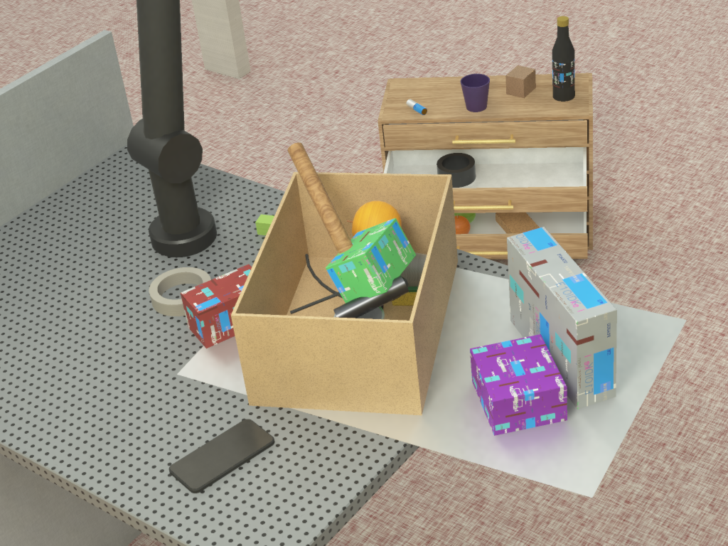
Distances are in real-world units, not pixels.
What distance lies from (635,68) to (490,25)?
25.54 inches

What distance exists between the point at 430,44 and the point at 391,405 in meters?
3.187

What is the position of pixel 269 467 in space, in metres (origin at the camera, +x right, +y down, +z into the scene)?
(-0.133, 0.272, 1.848)

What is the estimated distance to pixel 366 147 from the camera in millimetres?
4346

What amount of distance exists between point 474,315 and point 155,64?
2.130 feet

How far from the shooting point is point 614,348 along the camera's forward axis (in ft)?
6.029

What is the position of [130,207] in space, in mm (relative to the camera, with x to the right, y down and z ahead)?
(-432, -122, 2443)

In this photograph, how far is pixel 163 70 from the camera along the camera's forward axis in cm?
212.4

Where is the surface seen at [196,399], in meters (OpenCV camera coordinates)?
(-0.251, 0.189, 1.982)

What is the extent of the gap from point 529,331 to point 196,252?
0.632 m

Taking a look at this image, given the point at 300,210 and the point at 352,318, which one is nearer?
the point at 352,318

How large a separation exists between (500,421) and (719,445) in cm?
140.9

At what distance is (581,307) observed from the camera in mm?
1810

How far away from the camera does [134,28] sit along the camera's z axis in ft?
17.337

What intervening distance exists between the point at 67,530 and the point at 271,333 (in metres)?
1.188

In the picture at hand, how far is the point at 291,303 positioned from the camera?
7.040ft

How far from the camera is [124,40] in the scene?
17.084ft

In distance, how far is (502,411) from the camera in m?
1.829

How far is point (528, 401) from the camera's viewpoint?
182.7 cm

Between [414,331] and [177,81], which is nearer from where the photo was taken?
[414,331]

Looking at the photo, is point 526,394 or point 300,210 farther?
point 300,210
